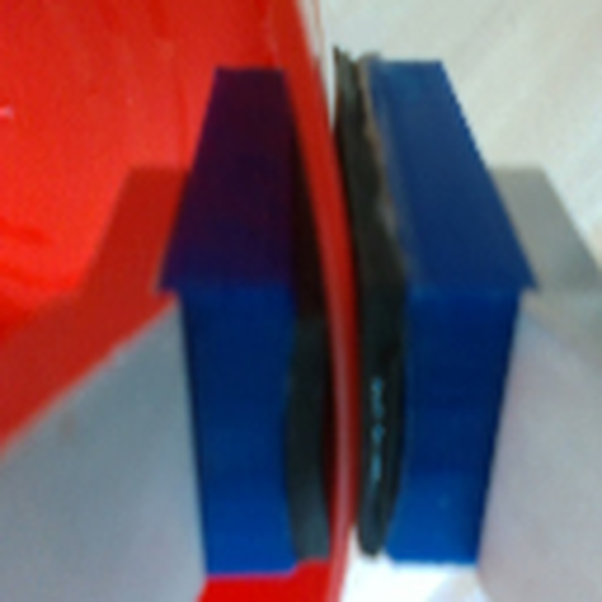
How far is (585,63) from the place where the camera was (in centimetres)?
22.7

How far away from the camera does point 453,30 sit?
20.1cm

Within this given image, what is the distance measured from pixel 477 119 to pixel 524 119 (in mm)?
22

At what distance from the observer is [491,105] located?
22.0 cm

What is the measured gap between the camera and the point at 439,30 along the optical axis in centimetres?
19.9

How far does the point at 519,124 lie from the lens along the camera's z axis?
0.749 feet

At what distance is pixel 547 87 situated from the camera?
8.89 inches

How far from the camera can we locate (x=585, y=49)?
0.224 m

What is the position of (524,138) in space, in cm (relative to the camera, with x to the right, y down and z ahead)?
(8.8, -4.8, 23.2)

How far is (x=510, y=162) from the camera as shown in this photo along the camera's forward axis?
0.770 ft

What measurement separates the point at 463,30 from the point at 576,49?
0.053 meters

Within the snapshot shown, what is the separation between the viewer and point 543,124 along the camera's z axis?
0.763 feet

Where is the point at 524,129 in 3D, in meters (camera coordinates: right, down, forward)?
(0.087, -0.050, 0.230)

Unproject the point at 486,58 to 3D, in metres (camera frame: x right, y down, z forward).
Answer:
(0.066, -0.065, 0.210)
